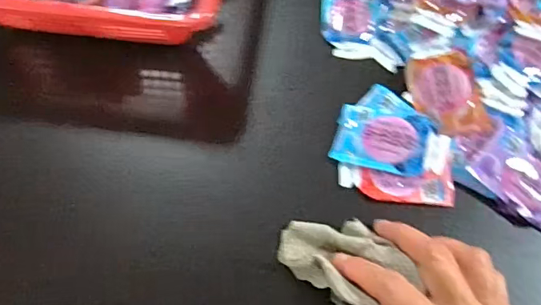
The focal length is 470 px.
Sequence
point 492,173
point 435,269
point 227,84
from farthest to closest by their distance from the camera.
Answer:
1. point 227,84
2. point 492,173
3. point 435,269

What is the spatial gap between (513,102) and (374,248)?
0.512 feet

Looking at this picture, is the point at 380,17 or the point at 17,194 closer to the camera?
the point at 17,194

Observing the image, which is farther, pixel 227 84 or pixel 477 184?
pixel 227 84

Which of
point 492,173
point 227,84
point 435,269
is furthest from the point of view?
point 227,84

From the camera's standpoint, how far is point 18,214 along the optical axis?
1.159ft

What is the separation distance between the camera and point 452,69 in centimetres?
35.8

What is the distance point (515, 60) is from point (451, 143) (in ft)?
0.277

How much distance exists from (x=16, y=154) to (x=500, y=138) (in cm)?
36.7

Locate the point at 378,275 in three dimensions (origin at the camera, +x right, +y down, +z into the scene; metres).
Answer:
(0.066, 0.076, 0.294)

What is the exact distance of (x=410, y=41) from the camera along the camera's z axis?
37.8cm

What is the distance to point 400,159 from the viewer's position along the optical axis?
1.128 feet

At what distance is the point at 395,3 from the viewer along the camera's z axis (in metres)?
0.380

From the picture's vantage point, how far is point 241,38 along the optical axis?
1.331ft

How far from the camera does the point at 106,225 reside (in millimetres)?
383

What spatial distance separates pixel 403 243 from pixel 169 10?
0.245 m

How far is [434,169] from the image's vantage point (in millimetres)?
341

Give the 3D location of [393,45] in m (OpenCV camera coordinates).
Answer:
(0.100, -0.087, 0.382)

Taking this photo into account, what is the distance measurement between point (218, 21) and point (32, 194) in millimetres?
209

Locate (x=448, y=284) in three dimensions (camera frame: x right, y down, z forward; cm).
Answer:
(10.3, 7.7, 27.8)

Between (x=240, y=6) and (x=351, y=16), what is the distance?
99 mm

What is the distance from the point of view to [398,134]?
34.8 centimetres
